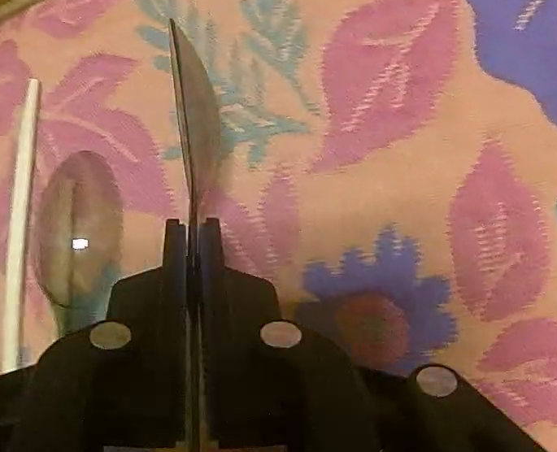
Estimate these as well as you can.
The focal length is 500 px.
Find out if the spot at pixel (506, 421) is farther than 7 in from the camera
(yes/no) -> No
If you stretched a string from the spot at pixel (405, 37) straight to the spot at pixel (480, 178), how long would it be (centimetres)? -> Approx. 4.5 cm
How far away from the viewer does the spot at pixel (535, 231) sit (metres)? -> Approx. 0.117 m
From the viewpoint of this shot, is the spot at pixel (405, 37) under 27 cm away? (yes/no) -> Yes
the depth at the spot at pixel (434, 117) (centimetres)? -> Approx. 12.7 cm
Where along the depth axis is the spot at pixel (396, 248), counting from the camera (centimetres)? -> Approx. 12.6 cm
